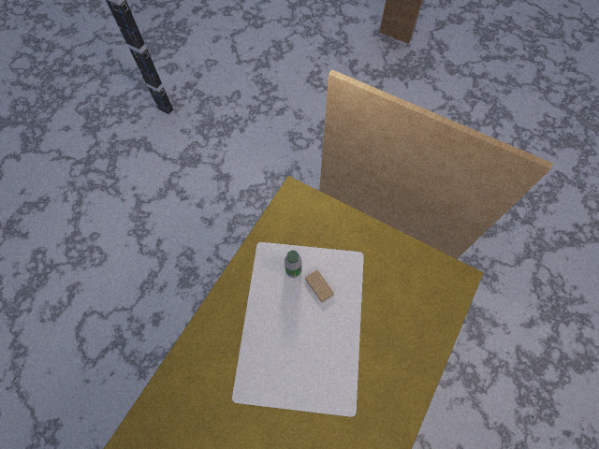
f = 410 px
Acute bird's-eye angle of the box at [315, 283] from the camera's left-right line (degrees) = 56
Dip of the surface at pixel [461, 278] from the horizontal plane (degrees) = 0
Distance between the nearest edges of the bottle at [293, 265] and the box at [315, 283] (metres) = 0.018
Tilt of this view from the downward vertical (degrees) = 24
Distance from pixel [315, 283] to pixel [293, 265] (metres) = 0.098
